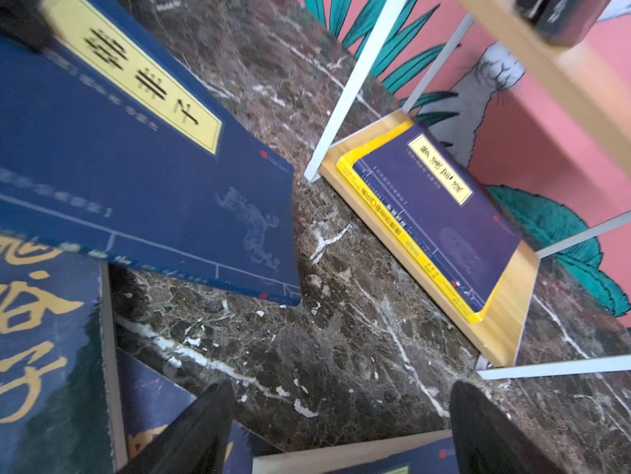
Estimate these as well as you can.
what side of the yellow label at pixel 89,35 is the gripper on, horizontally speaking, in this image?
a: right
b: left
a

In the wrist camera image, does the dark book at pixel 42,422 need to be moved right or left to be at the blue book at pixel 155,400?
a: left
b: right
b

Hey, if I want the gripper to keep clear of the dark book at pixel 42,422, should it head down or up in the picture?
a: up
b: down
a

Would advancing the gripper 6.5 cm along its pointing direction carry the fingertips beyond the point level with the blue book at pixel 155,400?
a: Yes
b: No
a

